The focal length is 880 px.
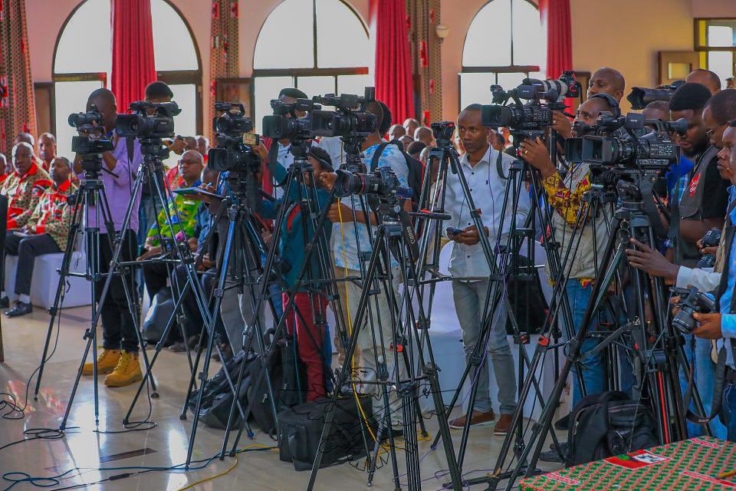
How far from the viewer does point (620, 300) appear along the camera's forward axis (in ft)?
11.8

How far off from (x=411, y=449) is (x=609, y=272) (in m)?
0.96

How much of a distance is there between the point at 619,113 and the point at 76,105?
9785 mm

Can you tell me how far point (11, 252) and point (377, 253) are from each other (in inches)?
234

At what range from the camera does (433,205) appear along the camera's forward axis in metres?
3.93

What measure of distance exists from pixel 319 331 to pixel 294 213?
574mm

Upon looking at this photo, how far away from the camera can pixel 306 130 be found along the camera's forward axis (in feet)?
11.8

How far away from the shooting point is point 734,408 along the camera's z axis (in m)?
2.68

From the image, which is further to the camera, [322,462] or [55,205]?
[55,205]

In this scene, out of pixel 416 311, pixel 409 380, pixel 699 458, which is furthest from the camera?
pixel 416 311

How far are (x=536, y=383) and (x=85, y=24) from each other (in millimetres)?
9754

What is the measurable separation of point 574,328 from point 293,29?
977 centimetres

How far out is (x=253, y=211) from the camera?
3854 millimetres

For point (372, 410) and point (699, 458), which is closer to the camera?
point (699, 458)

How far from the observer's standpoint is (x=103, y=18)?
11617 mm

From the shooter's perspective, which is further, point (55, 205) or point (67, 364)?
point (55, 205)

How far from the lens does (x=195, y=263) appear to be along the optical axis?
15.1 feet

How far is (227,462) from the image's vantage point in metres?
3.68

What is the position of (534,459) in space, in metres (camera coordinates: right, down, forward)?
(0.52, 0.67, 2.76)

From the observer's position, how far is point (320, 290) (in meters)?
3.76

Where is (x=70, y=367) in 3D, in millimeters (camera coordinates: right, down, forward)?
(-1831, 754, 5418)

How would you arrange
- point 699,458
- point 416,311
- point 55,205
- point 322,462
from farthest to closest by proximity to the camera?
point 55,205 → point 416,311 → point 322,462 → point 699,458

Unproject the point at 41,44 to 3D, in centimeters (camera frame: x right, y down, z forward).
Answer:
(-413, -254, 1109)
